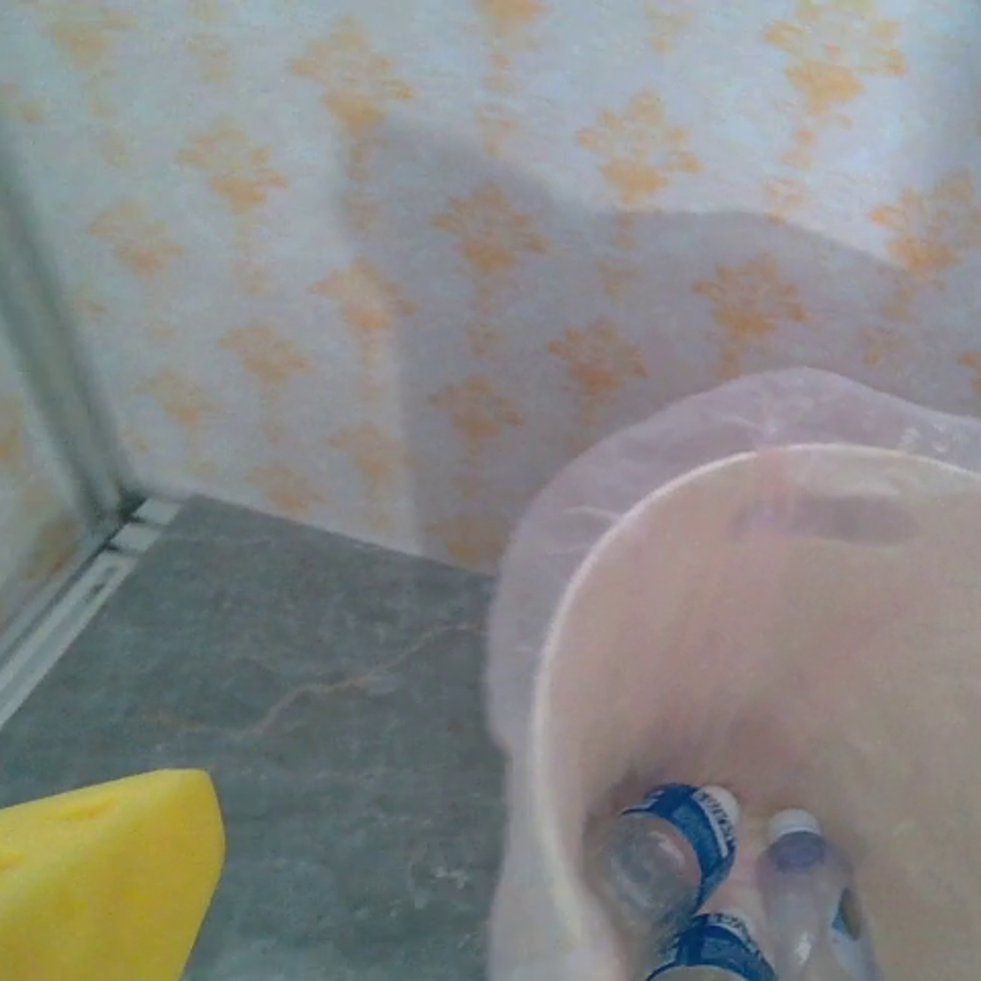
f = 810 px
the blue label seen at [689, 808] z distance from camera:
447 millimeters
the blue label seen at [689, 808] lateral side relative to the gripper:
Right
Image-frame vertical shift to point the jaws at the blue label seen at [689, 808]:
Down
